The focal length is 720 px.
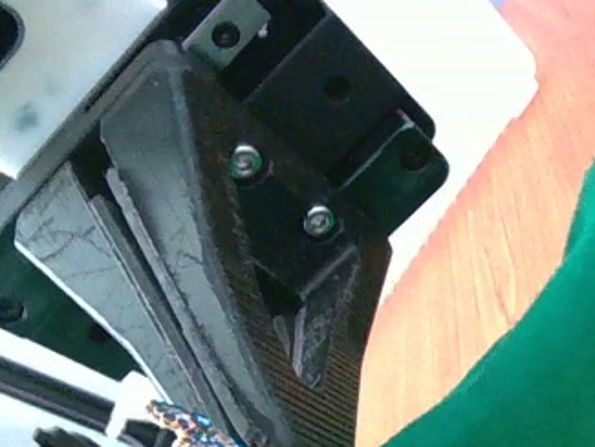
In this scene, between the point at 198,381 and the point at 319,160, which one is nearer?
the point at 198,381

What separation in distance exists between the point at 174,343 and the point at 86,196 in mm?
41

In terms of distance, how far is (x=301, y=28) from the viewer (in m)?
0.167

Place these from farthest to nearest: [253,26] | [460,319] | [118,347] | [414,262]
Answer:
[414,262], [460,319], [118,347], [253,26]

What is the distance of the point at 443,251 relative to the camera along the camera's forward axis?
1.202ft

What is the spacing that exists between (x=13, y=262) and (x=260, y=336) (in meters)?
0.074

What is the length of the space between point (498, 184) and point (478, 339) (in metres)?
0.096

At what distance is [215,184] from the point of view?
0.438 ft

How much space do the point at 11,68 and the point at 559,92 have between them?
9.85 inches

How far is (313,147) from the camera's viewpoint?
176 millimetres

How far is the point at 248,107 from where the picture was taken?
16.9cm

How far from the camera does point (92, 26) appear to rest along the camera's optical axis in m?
0.165

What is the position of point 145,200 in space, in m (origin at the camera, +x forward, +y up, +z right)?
(0.135, 0.004, -0.027)

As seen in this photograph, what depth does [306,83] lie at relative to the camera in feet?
0.556

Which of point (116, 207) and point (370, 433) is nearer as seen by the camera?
point (116, 207)

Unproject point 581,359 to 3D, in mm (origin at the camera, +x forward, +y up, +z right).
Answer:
(125, -25, 52)

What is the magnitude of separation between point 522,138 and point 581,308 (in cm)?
23.0

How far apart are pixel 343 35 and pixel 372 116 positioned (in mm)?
20

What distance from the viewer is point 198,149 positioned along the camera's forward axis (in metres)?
0.136

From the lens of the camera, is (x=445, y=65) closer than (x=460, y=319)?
No

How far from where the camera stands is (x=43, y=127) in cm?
17.2

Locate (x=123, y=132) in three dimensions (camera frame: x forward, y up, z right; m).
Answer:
(0.145, 0.017, -0.032)

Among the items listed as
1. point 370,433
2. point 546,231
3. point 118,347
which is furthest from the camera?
point 370,433
